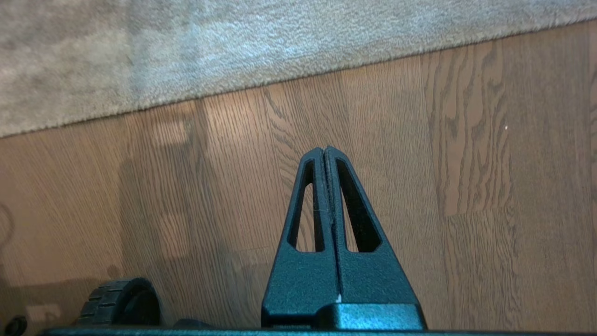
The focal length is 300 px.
[INFO] pixel column 68, row 19 camera distance (mm): 465
[INFO] pixel column 564, row 16 camera distance (mm): 449
[INFO] distance camera to pixel column 450, row 224 (mm): 509
[INFO] Distance (pixel column 68, row 19, pixel column 450, row 224) (mm): 698
[INFO] point-to-point distance pixel column 564, row 16–pixel column 433, row 248 (mm): 406
[INFO] camera-to-pixel column 261, row 164 distance (mm): 505
